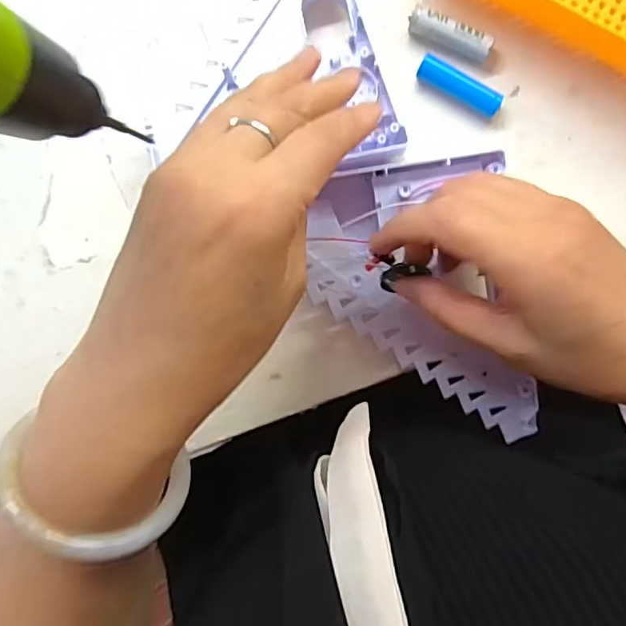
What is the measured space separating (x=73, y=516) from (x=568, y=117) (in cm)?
30.7

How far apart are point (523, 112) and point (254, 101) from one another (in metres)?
0.17

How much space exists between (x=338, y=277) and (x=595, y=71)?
187mm

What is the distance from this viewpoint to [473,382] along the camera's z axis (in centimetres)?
31.4

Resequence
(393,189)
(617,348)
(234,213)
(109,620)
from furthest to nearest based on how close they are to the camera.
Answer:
(393,189) > (109,620) > (617,348) > (234,213)

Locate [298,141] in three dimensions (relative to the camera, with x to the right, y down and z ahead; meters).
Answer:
(-0.005, -0.061, 0.195)

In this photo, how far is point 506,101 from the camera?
0.31m

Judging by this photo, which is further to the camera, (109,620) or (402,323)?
(402,323)

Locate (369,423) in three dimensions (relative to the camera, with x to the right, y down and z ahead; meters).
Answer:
(0.028, 0.052, 0.277)

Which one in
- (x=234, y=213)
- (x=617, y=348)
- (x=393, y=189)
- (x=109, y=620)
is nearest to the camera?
(x=234, y=213)

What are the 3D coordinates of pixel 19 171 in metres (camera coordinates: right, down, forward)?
(-0.165, -0.081, 0.320)

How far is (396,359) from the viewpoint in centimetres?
31.3

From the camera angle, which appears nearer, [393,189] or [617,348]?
[617,348]

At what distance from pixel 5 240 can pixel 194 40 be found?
154mm

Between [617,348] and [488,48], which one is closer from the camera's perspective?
[617,348]

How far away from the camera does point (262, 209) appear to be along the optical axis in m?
0.18

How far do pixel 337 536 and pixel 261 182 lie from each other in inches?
5.54

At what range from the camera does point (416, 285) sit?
26.5 cm

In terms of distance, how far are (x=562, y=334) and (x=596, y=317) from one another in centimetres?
1.4

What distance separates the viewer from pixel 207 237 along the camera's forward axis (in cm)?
18.2

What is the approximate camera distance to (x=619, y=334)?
212 mm

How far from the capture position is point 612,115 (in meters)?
0.30

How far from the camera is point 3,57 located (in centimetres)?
13.5
